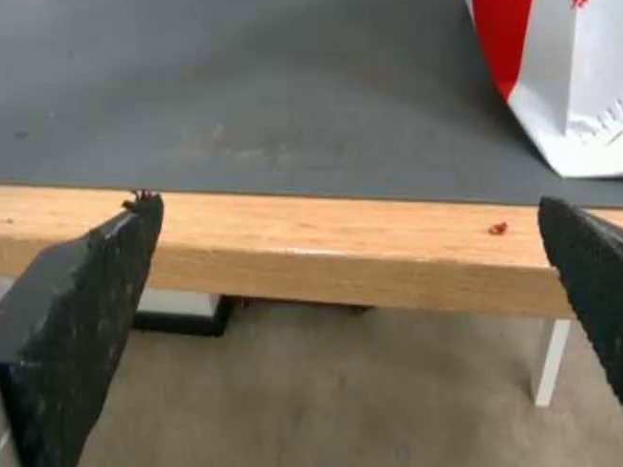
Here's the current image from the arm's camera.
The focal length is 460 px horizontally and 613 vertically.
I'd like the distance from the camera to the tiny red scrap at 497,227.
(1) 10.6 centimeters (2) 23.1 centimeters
(2) 23.1 centimeters
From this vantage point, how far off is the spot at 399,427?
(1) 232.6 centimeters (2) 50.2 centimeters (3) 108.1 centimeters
(3) 108.1 centimeters
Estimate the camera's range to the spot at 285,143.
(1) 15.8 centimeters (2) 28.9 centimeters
(2) 28.9 centimeters
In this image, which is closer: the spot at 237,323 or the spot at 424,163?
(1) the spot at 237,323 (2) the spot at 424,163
(2) the spot at 424,163
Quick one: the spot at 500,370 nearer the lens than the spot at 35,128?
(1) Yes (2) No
(2) No
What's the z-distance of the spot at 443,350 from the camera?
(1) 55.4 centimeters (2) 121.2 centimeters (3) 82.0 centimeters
(2) 121.2 centimeters
